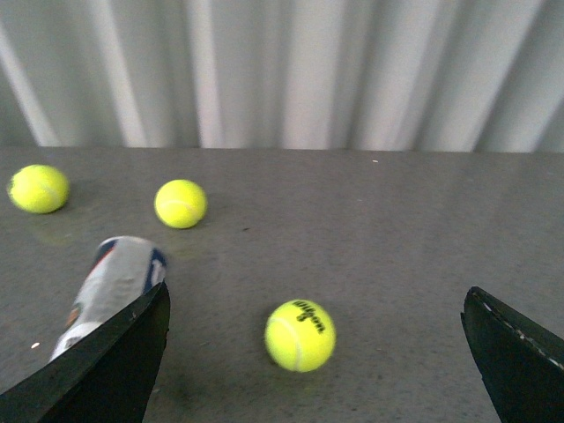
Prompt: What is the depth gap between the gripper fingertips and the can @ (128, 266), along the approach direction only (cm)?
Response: 20.3 cm

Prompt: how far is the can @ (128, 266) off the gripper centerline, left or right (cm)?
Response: 16.4 cm left

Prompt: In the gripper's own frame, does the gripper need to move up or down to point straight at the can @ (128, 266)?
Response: down

